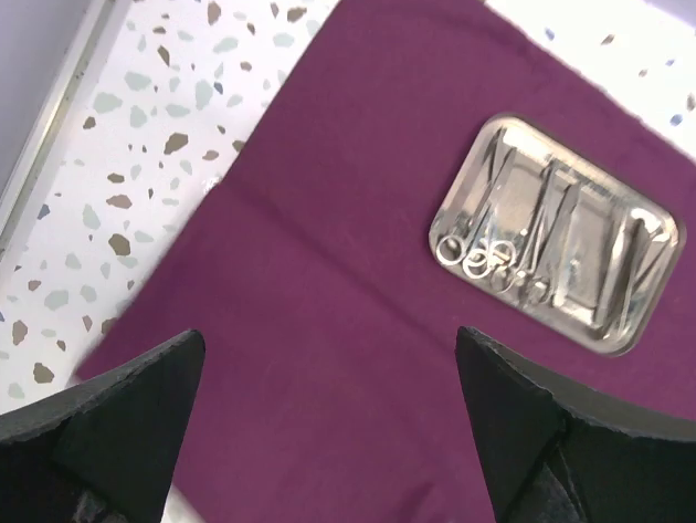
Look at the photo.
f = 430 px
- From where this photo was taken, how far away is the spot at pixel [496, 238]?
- 16.4 in
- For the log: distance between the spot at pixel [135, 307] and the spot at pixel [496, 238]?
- 13.4 in
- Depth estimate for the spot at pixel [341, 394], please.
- 15.8 in
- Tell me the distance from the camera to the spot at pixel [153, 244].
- 15.0 in
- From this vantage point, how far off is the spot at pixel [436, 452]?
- 16.2 in
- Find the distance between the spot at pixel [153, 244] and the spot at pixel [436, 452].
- 12.9 in
